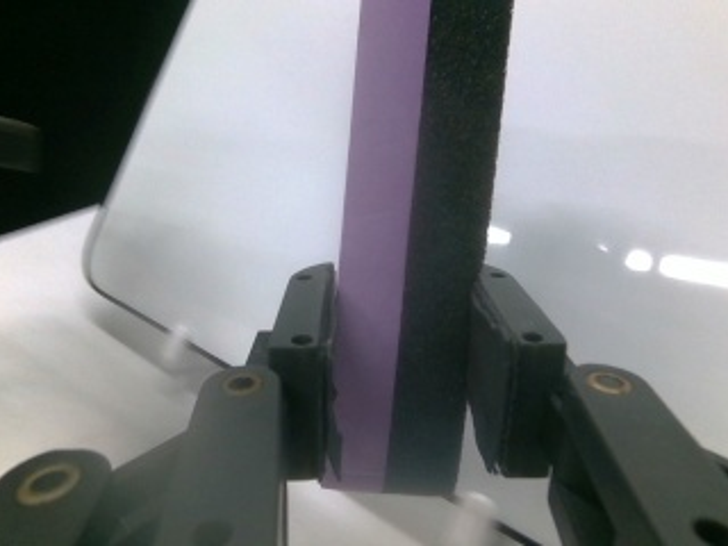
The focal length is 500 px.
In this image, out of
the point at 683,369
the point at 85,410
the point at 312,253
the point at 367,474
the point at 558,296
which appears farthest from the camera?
the point at 85,410

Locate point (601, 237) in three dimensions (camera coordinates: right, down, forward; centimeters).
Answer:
(8.0, -1.2, 16.9)

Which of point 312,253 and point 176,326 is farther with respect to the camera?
point 176,326

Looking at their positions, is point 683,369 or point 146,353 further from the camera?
point 146,353

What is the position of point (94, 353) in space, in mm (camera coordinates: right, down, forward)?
(-163, 49, 294)

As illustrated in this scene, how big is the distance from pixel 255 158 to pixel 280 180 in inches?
1.01

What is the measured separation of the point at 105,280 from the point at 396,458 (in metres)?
0.277

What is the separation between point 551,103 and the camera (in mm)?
190

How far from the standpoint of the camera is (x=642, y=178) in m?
0.167

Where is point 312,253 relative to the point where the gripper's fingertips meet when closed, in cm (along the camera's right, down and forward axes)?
(-3.0, -1.5, 11.5)

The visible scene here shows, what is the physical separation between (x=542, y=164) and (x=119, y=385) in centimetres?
24.1

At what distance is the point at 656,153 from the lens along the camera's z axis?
0.549 feet

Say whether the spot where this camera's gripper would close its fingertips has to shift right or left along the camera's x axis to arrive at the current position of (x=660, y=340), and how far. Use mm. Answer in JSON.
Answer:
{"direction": "right", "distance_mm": 84}

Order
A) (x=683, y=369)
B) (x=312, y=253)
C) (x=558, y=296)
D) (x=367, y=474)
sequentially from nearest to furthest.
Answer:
(x=367, y=474) < (x=683, y=369) < (x=558, y=296) < (x=312, y=253)

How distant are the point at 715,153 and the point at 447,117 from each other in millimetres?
126

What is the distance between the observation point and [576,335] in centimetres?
16.4

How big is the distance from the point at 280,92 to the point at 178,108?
0.086m

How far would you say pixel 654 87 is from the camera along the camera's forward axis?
173 millimetres

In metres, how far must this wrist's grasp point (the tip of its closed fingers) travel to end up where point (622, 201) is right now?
0.103

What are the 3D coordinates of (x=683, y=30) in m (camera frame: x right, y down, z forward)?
(0.111, -0.085, 0.173)

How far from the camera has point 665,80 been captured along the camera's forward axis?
6.77 inches

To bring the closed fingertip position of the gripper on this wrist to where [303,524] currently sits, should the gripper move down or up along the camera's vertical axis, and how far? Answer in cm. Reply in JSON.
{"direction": "down", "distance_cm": 9.2}

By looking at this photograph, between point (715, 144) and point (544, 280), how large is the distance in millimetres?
68

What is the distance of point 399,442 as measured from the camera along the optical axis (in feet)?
0.291

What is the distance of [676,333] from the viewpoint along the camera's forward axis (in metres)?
0.151

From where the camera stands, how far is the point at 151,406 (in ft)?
0.832

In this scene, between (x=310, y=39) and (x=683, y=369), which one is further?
(x=310, y=39)
